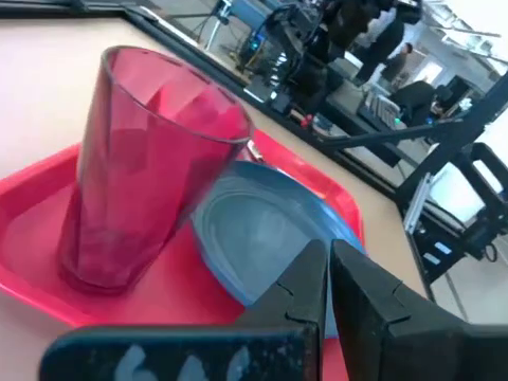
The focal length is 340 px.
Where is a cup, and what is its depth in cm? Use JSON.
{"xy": [168, 130], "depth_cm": 16.4}
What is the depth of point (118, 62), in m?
0.188
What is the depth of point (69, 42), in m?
0.505
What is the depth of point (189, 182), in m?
0.191
